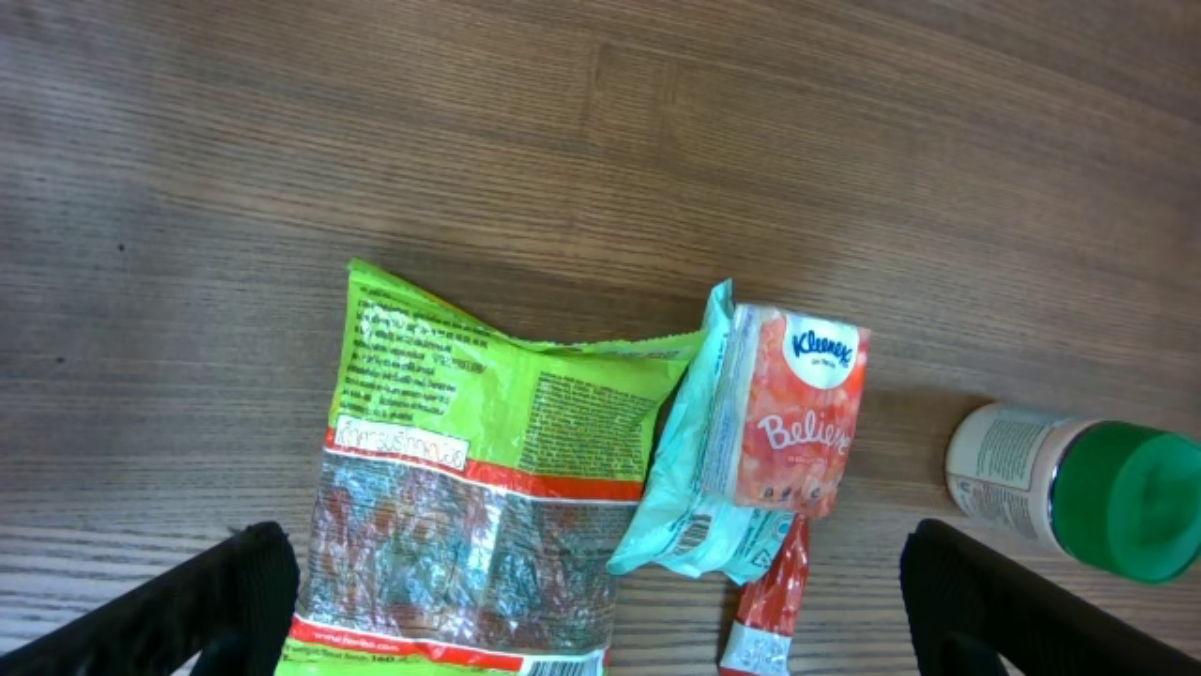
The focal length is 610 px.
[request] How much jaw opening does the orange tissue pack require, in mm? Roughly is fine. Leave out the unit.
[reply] 54
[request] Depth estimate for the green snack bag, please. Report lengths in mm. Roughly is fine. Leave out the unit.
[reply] 233
